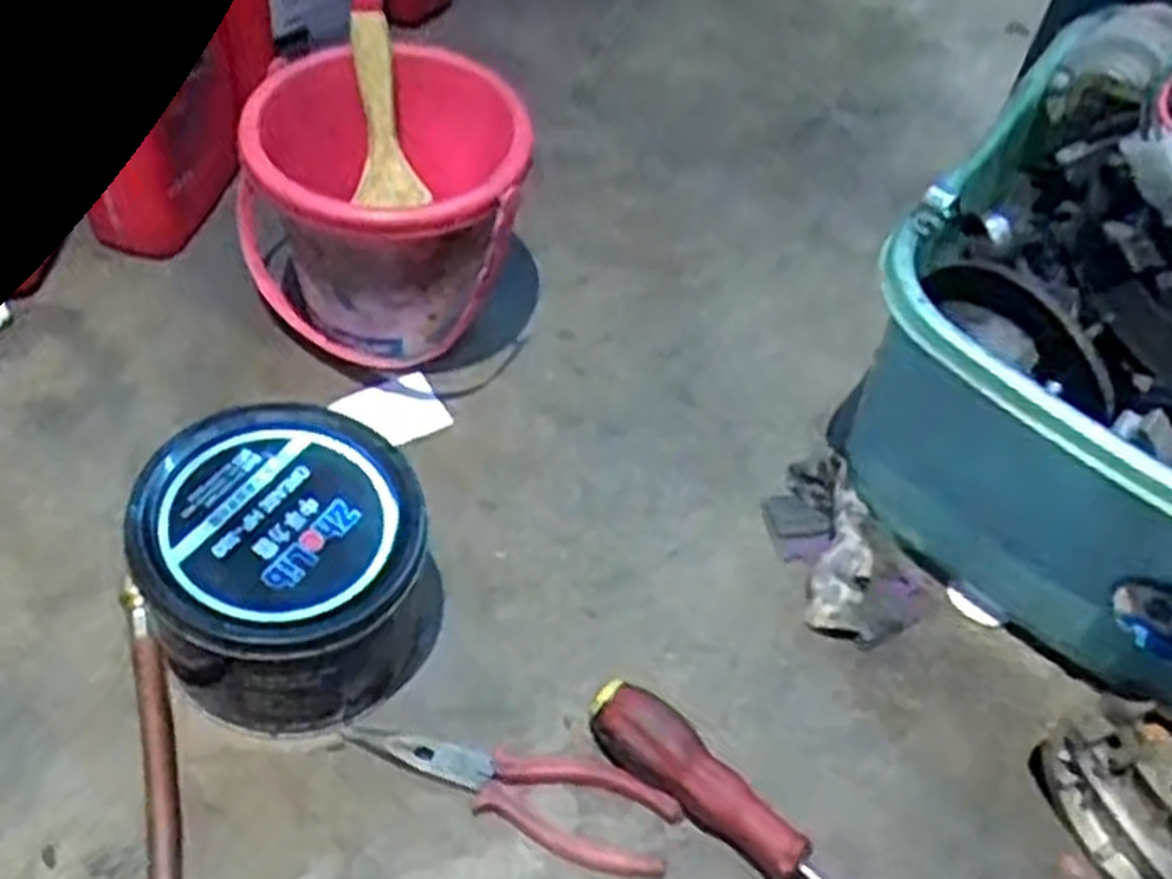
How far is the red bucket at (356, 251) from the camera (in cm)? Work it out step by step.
Edge pixels: (397, 41), (397, 369)
True size ≈ 18.2 cm
Size in the image = 369 − 41 = 328 px
Focal length ≈ 1120 px
Depth = focal length × true size ÷ size in the image = 1120 × 18.2 ÷ 328 = 62.1 cm
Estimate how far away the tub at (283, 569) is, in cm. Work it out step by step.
Edge pixels: (283, 401), (283, 736)
True size ≈ 15.3 cm
Size in the image = 736 − 401 = 335 px
Depth = focal length × true size ÷ size in the image = 1120 × 15.3 ÷ 335 = 51.2 cm
